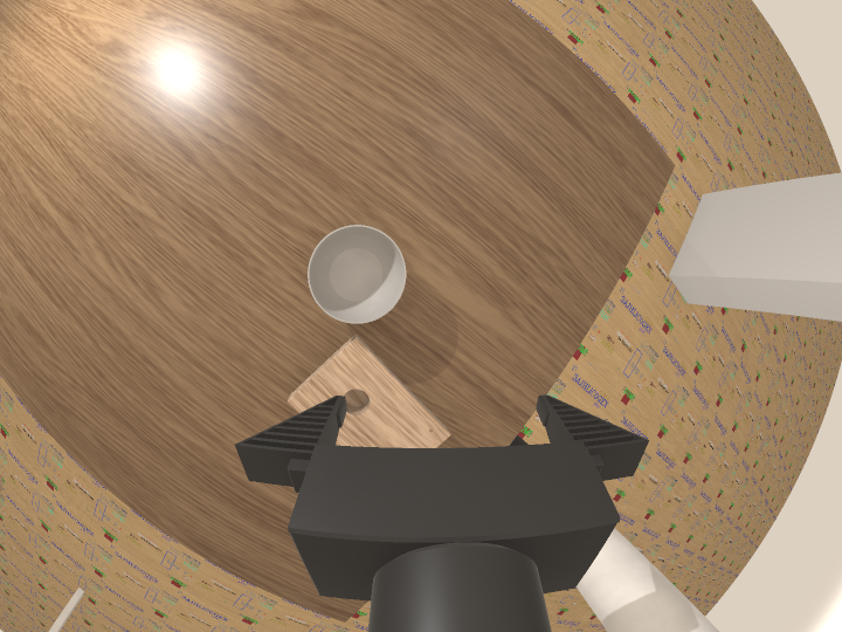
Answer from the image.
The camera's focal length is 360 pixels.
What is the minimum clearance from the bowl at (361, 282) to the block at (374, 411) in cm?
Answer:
1.8
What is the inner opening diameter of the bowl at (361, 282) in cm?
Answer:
9.2
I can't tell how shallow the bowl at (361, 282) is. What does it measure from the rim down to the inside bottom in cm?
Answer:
3.8
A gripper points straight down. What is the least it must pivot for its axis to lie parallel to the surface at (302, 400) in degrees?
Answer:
90
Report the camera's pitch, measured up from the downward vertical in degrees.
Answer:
12
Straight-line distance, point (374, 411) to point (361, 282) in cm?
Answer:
13.8
